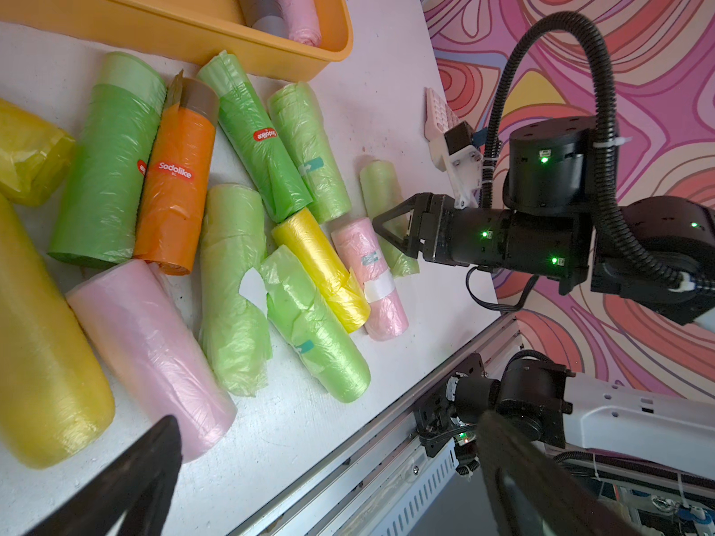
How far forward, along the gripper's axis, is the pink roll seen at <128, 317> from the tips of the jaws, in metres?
0.091 metres.

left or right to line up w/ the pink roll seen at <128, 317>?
Left.

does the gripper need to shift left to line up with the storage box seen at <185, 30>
Yes.

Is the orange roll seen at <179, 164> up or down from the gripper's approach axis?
Up.

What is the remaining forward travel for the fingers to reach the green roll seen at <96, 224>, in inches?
4.6 inches.

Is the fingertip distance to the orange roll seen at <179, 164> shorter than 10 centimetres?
No.

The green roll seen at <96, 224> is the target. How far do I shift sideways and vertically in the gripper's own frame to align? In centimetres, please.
14.5 centimetres left, 2.3 centimetres up.

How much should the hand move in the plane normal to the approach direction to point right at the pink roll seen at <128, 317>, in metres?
0.123 metres left, 0.025 metres down.

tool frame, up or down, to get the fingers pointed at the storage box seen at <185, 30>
Up.

